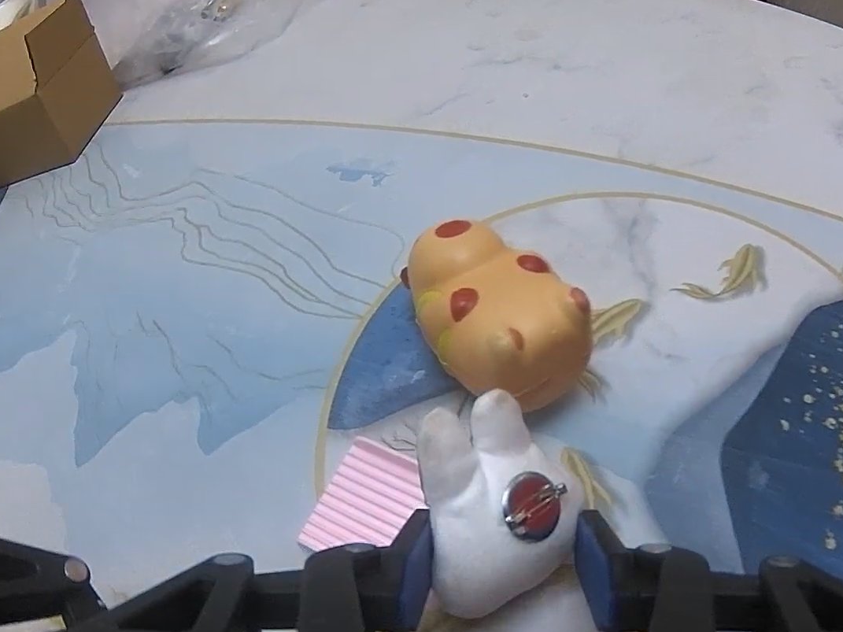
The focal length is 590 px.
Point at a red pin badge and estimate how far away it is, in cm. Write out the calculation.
Pixel: (532, 505)
Endpoints: (524, 541), (540, 474)
Size in the image = √((540 − 524)² + (541 − 474)²) = 69 px
Physical size ≈ 1.5 cm
Depth = focal length × physical size / size in the image = 590 × 1.5 / 69 = 12.8 cm
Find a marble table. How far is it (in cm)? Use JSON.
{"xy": [679, 100], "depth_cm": 30.7}
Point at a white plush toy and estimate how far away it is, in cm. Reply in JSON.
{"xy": [489, 533], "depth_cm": 12.4}
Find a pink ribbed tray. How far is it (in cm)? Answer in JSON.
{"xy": [364, 497], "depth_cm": 18.8}
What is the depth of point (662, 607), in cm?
7.6
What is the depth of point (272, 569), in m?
0.179
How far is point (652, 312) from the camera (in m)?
0.228
